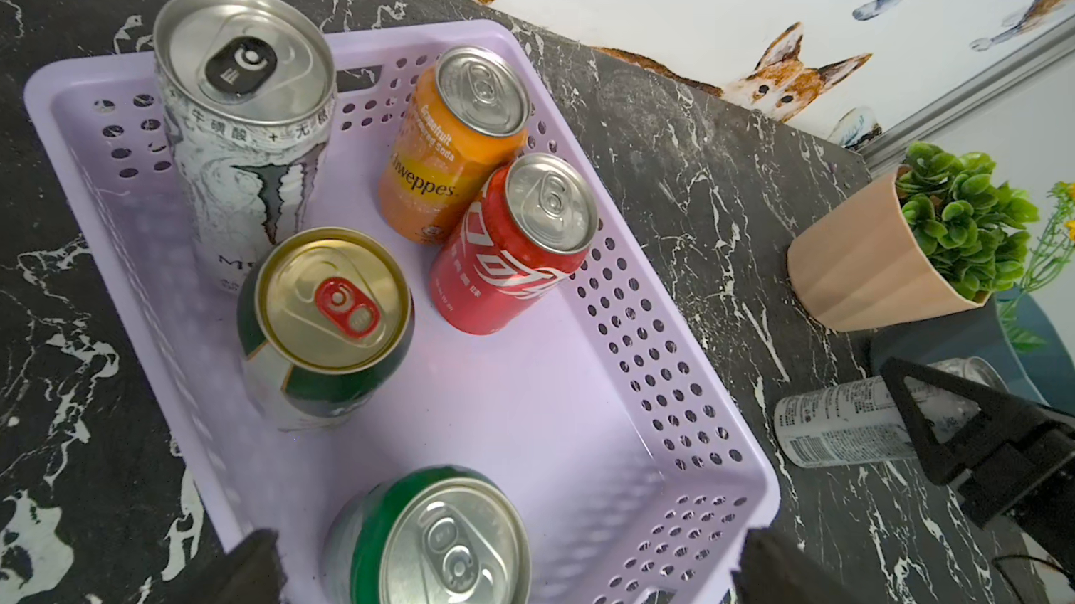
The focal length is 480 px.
Operator: Moving the center of a region of interest from the orange can at pixel (464, 129) over to the tall silver can at pixel (245, 60), is the horizontal move to the left or right?
Robot: left
Operator: Which way should I push the green can at pixel (327, 304) to get it closer to the red can at pixel (516, 247): left or right, from the camera's view?
Robot: right
Operator: If the green can at pixel (327, 304) were nudged slightly to the right from the camera's view, would the green can at pixel (327, 304) and the red can at pixel (516, 247) end up further apart or closer together?
Robot: closer together
Operator: If this photo were turned upside down, would the orange can at pixel (464, 129) show up to the right or left of the tall silver can at pixel (245, 60)?
Robot: left
Operator: Suppose a haze effect is added that grows stronger toward the bottom of the picture; which of the red can at pixel (516, 247) or the orange can at pixel (464, 129) looks hazier?
Robot: the red can
